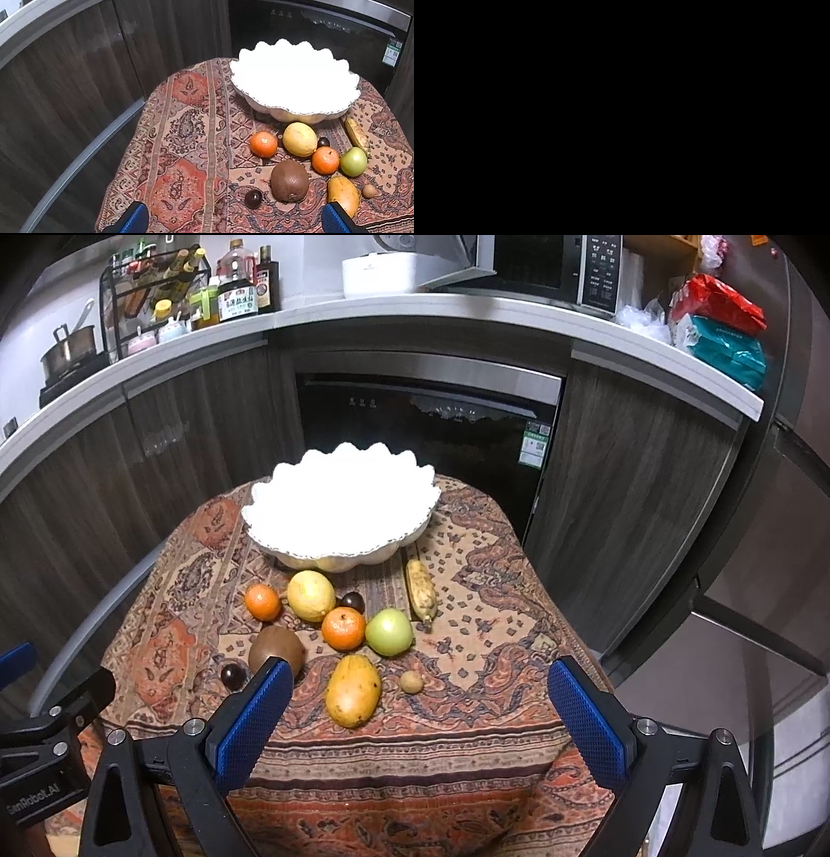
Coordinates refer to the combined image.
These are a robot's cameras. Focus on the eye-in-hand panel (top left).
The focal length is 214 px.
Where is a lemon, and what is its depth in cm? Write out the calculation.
Pixel: (300, 139)
Edges: (283, 132), (316, 147)
Span in pixels = sqrt((316 - 283)**2 + (147 - 132)**2) = 36 px
Real span ~ 6.1 cm
Depth = focal length * real span / span in pixels = 214 * 6.1 / 36 = 36.3 cm
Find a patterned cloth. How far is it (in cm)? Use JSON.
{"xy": [185, 184], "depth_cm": 32.8}
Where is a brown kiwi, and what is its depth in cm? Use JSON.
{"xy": [288, 180], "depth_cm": 28.6}
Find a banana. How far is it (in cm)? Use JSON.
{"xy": [357, 134], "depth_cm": 35.7}
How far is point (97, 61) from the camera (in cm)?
40.0
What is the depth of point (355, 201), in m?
0.266
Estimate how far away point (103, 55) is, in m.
0.405
